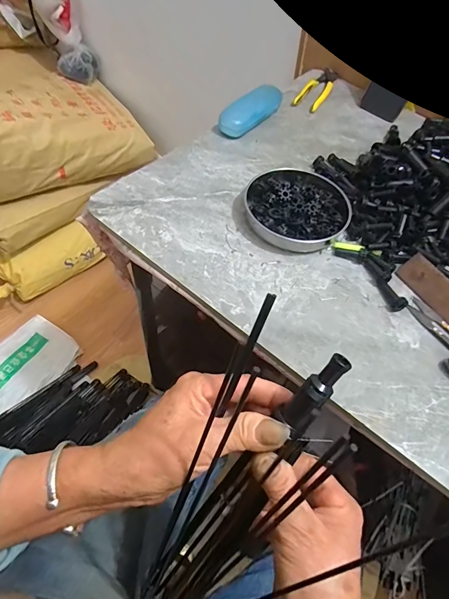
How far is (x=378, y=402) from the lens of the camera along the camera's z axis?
1.217ft

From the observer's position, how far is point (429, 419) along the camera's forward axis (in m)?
0.365

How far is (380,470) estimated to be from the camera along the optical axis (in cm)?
103.3

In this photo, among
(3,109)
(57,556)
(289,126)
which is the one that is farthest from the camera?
(3,109)

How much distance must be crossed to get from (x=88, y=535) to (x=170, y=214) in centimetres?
40.0

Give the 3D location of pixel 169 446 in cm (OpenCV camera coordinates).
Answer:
(-3.5, 9.3, 23.1)

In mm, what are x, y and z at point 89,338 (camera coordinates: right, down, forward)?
(-457, 132, 1238)

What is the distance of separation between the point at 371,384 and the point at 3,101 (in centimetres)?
116.6

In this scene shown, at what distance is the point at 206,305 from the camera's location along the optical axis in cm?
42.4

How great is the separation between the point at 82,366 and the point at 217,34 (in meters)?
1.587

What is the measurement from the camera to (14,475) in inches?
9.62

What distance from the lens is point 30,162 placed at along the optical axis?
3.386 feet

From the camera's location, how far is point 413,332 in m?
0.423

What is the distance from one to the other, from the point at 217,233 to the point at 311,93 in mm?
450

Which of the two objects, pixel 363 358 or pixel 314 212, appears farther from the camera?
pixel 314 212

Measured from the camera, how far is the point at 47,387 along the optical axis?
3.670 feet

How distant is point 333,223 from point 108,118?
1015mm

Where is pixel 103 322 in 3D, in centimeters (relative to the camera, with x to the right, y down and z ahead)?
(-42.3, 8.2, 128.2)

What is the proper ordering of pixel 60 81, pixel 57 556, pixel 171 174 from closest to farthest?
1. pixel 57 556
2. pixel 171 174
3. pixel 60 81

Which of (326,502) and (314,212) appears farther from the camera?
(314,212)

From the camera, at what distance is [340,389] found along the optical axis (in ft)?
1.218

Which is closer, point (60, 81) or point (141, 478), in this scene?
point (141, 478)

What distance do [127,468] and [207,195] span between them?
1.283 feet
